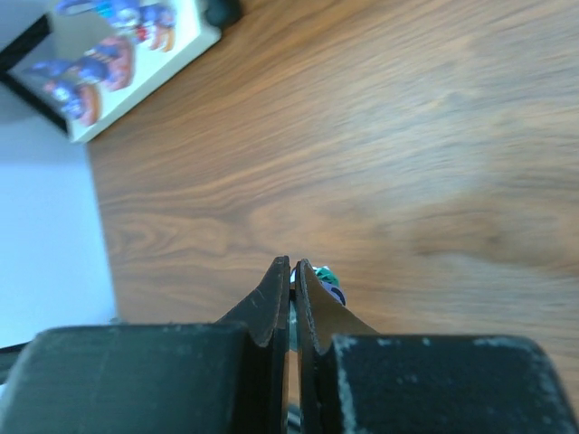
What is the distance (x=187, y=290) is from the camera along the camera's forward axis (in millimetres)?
476

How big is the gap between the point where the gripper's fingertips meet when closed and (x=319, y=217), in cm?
14.1

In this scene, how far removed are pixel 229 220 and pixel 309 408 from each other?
1.065 feet

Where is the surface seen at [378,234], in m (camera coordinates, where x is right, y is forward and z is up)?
(0.058, 0.251, -0.008)

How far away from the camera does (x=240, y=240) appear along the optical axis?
1.217ft

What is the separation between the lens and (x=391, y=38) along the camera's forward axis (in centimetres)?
22.0

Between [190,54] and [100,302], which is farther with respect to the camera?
[100,302]

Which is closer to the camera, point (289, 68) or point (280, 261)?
point (280, 261)

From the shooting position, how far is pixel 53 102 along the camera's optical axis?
641 millimetres

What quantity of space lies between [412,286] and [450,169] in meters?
0.081

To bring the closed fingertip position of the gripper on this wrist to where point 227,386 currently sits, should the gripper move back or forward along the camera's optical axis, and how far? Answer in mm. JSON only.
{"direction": "back", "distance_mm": 115}

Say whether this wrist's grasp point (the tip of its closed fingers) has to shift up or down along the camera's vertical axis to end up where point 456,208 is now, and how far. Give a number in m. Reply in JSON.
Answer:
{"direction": "up", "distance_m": 0.026}

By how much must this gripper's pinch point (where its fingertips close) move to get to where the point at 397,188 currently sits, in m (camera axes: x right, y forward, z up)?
(0.068, 0.085, 0.040)

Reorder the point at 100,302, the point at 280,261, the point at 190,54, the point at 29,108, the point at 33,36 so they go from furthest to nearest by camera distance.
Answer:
the point at 100,302, the point at 29,108, the point at 33,36, the point at 190,54, the point at 280,261

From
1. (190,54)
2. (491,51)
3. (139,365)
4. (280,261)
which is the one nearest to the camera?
(139,365)

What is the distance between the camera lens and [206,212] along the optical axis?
408 millimetres

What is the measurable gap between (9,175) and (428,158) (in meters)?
0.730

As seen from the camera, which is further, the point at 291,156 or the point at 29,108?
the point at 29,108

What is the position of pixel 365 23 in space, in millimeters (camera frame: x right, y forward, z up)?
(45, 230, 130)

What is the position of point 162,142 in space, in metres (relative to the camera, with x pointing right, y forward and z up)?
(-0.173, 0.457, 0.103)

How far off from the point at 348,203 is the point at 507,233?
4.22 inches

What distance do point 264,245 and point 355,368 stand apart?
314 mm

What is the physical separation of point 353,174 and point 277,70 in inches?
4.44

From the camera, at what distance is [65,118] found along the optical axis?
25.38 inches

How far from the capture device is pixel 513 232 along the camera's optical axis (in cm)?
19.0

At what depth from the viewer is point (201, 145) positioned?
394 mm

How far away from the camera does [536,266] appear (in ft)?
0.607
